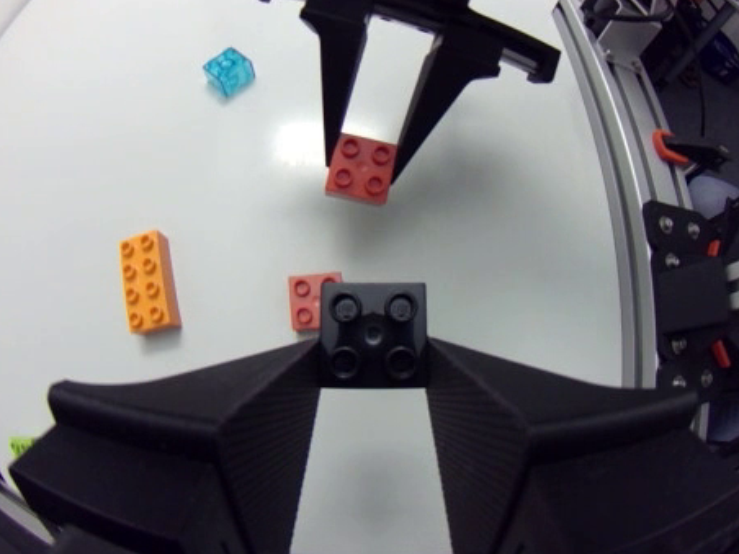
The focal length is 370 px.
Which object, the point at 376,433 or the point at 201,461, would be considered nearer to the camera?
the point at 201,461

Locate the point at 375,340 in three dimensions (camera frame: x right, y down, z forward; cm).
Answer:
(0.2, 1.9, 11.2)

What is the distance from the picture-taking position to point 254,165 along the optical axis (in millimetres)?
249

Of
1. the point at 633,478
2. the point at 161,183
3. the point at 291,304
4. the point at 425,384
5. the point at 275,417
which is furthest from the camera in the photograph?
the point at 161,183

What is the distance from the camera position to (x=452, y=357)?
3.25 inches

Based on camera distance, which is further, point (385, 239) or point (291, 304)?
point (385, 239)

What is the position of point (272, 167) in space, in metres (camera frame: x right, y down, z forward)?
(-0.069, -0.077, 0.250)

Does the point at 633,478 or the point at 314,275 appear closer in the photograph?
the point at 633,478

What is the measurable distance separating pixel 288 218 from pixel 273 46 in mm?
172

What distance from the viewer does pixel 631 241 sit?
0.24 metres

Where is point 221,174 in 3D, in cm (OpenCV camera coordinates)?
(-10.7, -7.3, 24.7)

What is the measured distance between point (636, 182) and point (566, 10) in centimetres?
22.7

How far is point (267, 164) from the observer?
250 mm

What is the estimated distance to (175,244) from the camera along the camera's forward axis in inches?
9.17

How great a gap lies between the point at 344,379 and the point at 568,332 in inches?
7.74

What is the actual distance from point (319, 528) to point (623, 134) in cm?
36.7

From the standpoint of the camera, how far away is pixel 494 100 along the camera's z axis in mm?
277

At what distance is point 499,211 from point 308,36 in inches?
9.00

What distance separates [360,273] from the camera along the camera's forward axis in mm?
237

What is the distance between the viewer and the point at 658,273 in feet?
0.67

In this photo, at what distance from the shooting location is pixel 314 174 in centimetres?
25.0

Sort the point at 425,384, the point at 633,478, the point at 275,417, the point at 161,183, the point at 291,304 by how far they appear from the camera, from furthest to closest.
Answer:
1. the point at 161,183
2. the point at 291,304
3. the point at 425,384
4. the point at 275,417
5. the point at 633,478

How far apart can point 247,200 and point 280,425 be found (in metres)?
0.20
